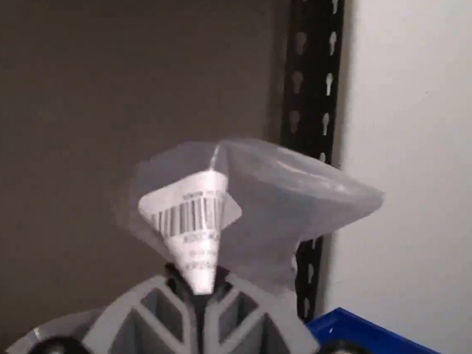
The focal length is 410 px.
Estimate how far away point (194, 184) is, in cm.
12.2
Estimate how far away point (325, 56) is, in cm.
38.3
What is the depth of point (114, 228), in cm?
37.7
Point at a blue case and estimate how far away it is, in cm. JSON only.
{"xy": [394, 352], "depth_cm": 29.2}
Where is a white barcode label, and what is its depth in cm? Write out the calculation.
Location: (190, 219)
Edges: (167, 250), (237, 204)
Size in the image = √((237 − 167)² + (250 − 204)²) = 84 px
Physical size ≈ 2.6 cm
Distance = focal length × physical size ÷ size in the image = 410 × 2.6 ÷ 84 = 12.7 cm
